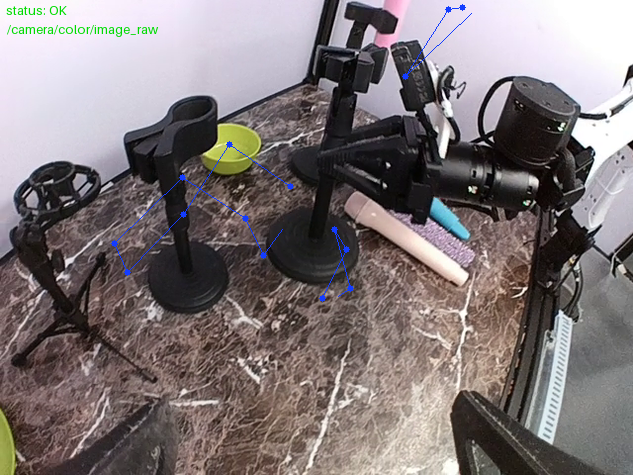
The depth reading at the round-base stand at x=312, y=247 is thirty-eight centimetres.
